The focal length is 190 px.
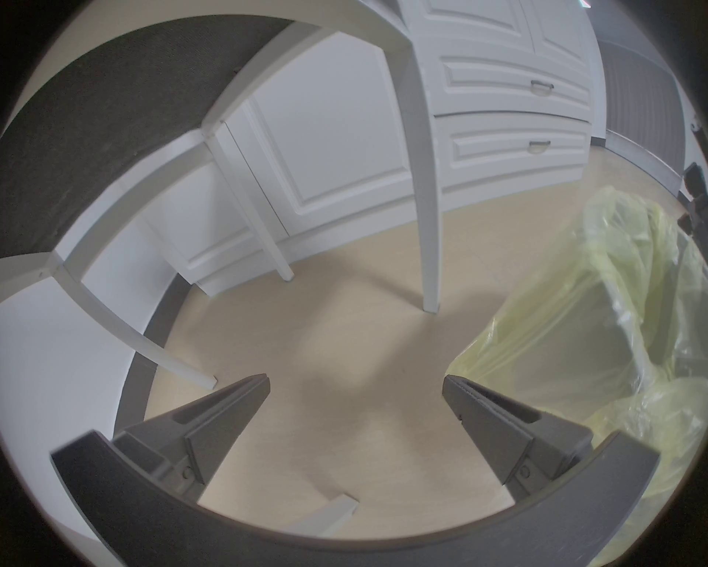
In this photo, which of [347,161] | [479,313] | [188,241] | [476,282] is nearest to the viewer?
[479,313]

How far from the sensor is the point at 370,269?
0.44 meters

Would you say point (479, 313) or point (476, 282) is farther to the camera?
point (476, 282)

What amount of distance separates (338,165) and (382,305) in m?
0.31

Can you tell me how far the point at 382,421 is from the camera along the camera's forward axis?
228 mm

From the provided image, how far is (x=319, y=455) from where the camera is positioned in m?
0.21

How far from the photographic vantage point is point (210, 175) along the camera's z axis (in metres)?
0.32

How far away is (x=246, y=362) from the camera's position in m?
0.36

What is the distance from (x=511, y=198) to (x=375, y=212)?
45.2 centimetres

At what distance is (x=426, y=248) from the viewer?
0.742ft

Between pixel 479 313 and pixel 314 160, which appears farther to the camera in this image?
pixel 314 160

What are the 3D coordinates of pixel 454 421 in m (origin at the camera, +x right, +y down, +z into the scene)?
(0.132, 0.180, 0.199)

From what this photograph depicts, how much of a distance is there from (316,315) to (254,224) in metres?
0.24

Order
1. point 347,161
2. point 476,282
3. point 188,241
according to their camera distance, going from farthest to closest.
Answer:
point 188,241
point 347,161
point 476,282

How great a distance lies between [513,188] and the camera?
46.4cm

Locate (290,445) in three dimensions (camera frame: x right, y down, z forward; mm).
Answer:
(-97, 248, 231)

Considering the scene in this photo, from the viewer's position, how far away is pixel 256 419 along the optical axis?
0.27 metres

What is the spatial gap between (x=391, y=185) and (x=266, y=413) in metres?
0.55

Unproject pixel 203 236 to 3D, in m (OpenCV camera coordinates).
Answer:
(-0.402, -0.128, 0.422)

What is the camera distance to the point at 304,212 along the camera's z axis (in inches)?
17.41

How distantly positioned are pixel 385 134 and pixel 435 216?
0.953ft

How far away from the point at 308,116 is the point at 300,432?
562 mm

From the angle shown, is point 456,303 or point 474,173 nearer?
point 456,303
